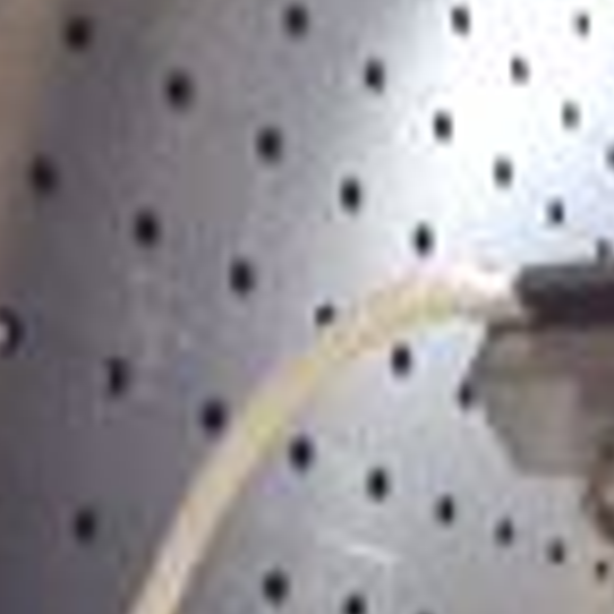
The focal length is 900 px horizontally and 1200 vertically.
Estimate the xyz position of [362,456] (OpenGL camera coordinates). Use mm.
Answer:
(14, -27, -218)

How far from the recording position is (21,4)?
17.1 centimetres

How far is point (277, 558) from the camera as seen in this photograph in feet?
0.670

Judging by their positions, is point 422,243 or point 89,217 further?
point 422,243

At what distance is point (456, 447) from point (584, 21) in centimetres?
11.6

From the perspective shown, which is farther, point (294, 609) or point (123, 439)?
point (294, 609)

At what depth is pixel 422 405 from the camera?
0.229m

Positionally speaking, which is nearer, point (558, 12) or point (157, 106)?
point (157, 106)

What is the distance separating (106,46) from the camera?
0.182 metres

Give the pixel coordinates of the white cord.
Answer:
(217, 490)

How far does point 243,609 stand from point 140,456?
37 mm

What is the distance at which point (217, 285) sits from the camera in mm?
196

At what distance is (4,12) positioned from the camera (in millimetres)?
169

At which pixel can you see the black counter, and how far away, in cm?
(29,200), 17.2 cm

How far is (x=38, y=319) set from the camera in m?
0.173

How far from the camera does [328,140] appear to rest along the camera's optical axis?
0.213 meters

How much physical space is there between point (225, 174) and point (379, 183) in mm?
43

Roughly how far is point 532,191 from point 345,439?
84mm

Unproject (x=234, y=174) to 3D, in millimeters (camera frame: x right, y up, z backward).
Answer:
(-16, 22, -198)
